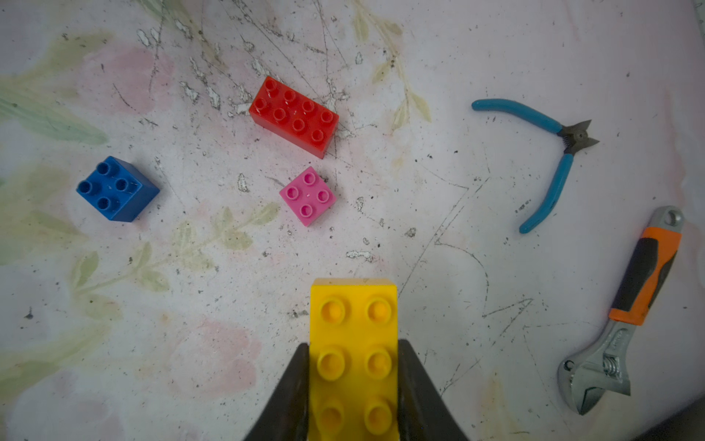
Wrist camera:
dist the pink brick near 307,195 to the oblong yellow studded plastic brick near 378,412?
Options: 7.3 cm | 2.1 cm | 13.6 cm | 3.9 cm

13.6 cm

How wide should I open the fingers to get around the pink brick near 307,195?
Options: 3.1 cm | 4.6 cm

3.1 cm

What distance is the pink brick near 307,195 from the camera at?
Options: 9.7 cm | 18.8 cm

18.8 cm

